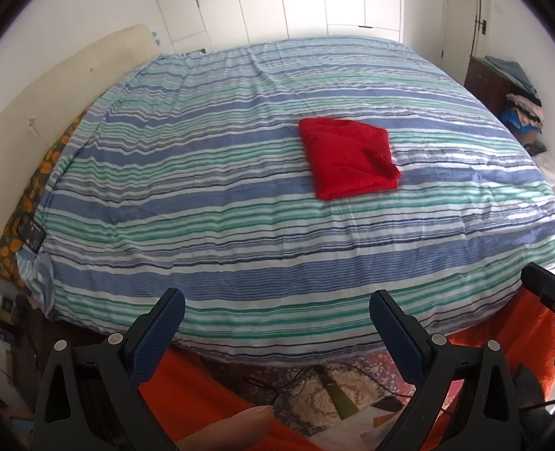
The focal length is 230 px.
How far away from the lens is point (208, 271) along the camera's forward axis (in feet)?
1.225

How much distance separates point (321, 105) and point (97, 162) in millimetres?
733

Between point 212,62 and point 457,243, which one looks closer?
point 457,243

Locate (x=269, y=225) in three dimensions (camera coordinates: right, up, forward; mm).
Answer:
(-14, 1, 412)

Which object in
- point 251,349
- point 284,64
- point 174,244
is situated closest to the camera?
point 251,349

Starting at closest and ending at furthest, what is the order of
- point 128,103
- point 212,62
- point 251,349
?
point 251,349, point 128,103, point 212,62

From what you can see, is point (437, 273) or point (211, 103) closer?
point (437, 273)

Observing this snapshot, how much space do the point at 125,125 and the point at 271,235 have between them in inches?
28.36

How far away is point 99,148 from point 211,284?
63.2 cm

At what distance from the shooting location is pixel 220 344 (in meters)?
0.300

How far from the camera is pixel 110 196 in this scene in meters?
0.512

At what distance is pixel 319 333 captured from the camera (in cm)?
29.2

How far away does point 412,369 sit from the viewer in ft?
0.202

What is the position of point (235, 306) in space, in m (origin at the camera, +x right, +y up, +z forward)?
(-0.066, -0.125, 0.332)

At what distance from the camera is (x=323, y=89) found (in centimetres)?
67.5

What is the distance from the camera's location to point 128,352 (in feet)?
0.197

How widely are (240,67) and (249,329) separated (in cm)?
116.2

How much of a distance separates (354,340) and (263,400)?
0.557 metres

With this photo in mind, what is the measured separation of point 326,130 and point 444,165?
310 millimetres

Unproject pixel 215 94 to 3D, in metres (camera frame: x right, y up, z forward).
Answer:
(-0.249, 0.523, 0.770)

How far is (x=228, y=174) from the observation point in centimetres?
50.8

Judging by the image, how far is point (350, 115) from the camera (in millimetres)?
565

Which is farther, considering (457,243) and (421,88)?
(421,88)
